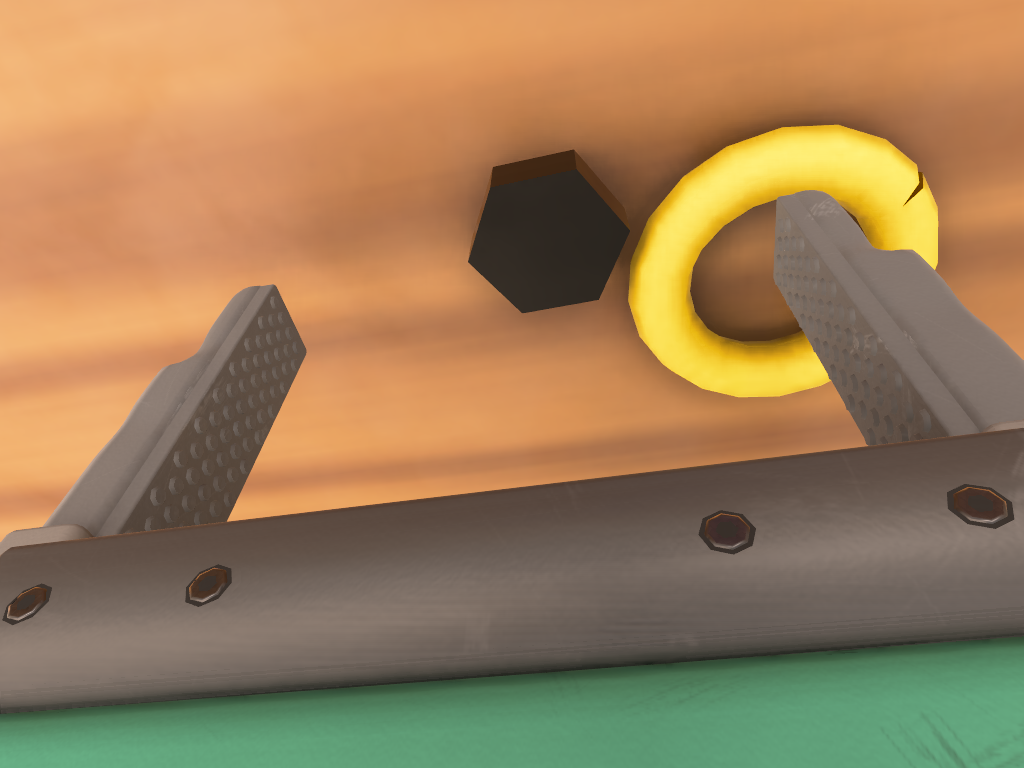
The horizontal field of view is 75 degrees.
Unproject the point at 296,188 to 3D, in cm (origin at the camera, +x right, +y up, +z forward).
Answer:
(-5.4, 4.9, 16.7)

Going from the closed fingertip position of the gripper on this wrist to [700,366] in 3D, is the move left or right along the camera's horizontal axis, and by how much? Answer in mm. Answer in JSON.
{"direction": "right", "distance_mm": 49}

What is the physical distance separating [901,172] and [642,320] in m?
0.066

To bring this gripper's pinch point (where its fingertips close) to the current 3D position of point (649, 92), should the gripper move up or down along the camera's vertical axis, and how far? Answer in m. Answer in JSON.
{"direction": "up", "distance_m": 0.043}

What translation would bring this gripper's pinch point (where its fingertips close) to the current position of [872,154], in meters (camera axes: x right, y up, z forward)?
(0.076, 0.026, -0.007)

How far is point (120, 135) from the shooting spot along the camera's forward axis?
0.525ft

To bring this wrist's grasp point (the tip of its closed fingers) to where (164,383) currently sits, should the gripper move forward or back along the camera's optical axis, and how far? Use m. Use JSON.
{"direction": "back", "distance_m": 0.026}

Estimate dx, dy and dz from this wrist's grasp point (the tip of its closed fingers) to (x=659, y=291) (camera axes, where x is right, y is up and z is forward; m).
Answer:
(0.035, -0.001, 0.014)

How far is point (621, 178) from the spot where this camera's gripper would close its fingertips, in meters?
0.039

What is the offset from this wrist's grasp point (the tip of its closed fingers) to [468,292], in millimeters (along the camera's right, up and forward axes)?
(-14, 2, 33)

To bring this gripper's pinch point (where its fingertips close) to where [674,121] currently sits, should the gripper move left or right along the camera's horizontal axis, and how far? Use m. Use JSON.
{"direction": "right", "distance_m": 0.036}

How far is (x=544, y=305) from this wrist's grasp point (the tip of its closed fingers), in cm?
2.1

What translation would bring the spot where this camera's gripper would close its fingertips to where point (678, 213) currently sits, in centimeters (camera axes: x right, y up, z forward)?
(3.7, 1.6, 0.3)

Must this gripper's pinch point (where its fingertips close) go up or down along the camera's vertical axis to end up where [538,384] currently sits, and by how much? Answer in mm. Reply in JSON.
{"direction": "down", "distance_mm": 24}

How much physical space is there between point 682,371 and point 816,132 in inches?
2.60

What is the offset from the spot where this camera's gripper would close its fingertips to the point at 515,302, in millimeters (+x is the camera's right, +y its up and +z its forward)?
(-1, -3, 20)

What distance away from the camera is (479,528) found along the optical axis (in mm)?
65

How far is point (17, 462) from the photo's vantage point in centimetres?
23.2

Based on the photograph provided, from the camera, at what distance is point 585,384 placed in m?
0.203

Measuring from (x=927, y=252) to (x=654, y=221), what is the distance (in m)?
0.065
